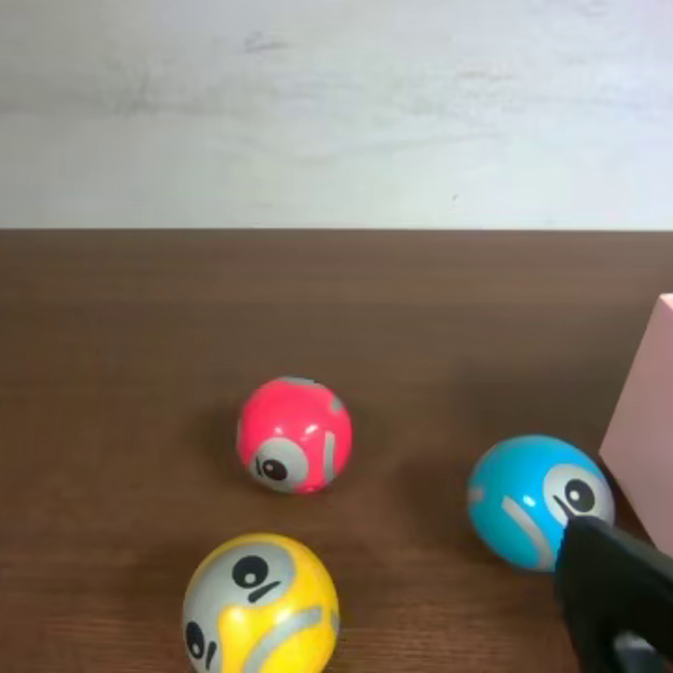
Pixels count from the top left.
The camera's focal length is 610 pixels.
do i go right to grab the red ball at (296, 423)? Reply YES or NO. YES
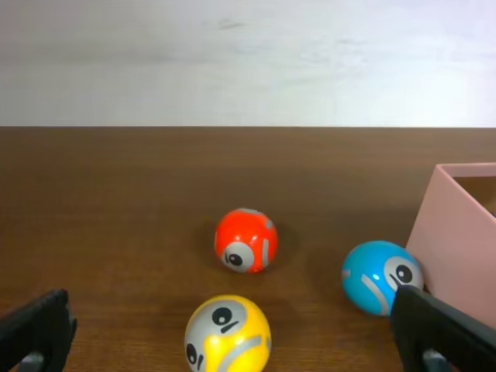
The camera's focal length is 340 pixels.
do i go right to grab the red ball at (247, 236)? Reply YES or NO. YES
